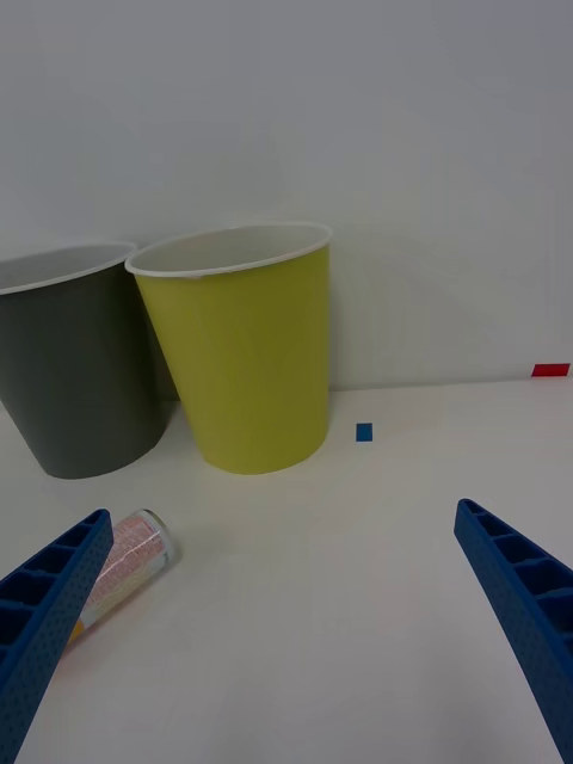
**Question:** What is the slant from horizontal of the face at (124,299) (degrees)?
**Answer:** 83

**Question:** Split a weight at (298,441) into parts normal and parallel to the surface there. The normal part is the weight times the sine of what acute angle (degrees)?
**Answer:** 3

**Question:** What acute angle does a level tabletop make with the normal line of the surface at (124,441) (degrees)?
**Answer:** 5

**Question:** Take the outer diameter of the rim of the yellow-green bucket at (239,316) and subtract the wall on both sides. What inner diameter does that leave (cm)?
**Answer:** 19

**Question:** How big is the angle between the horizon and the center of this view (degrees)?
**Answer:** 27

